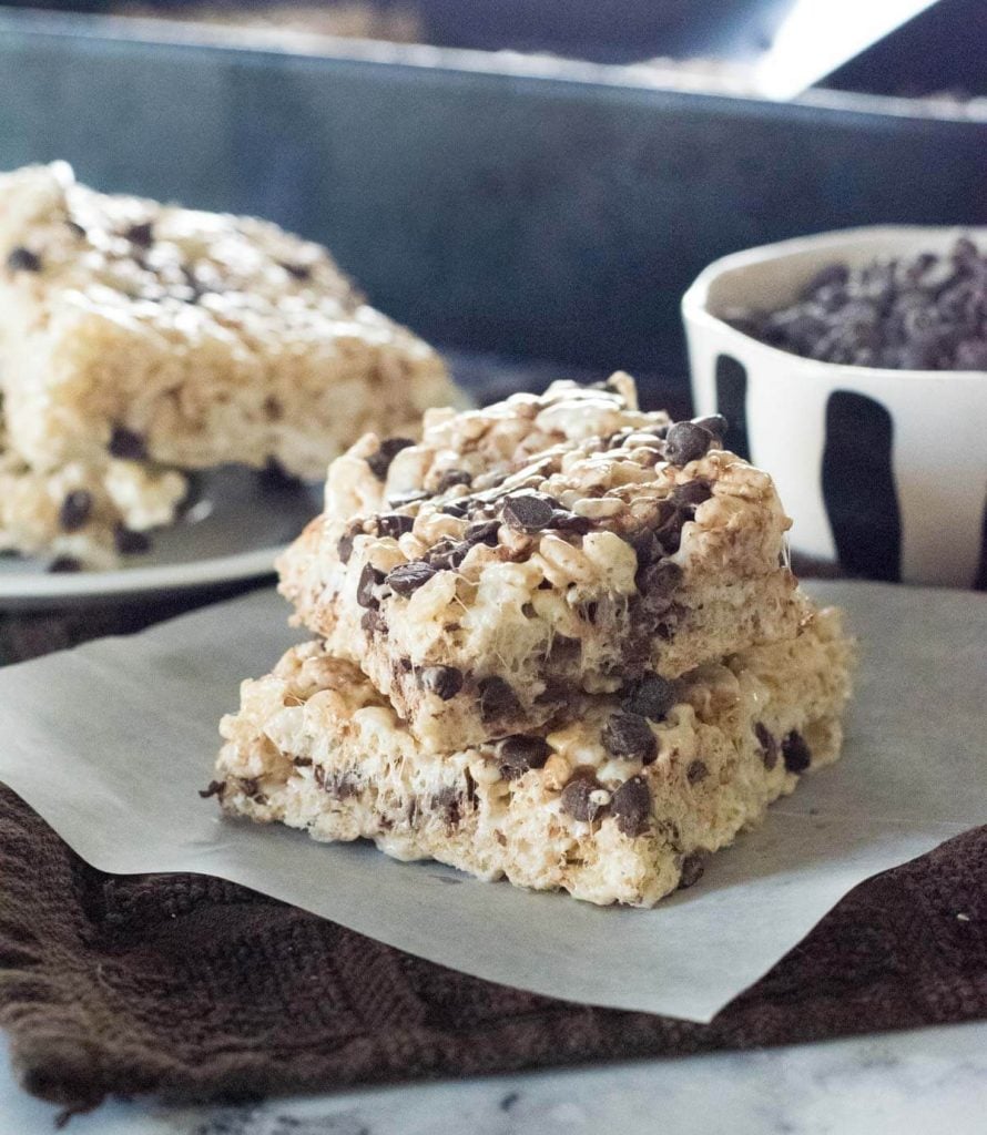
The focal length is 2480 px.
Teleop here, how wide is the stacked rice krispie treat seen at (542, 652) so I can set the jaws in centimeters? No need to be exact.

6 centimeters.

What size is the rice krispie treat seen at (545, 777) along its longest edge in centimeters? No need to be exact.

8 centimeters.

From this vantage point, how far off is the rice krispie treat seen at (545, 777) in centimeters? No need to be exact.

31 centimeters.

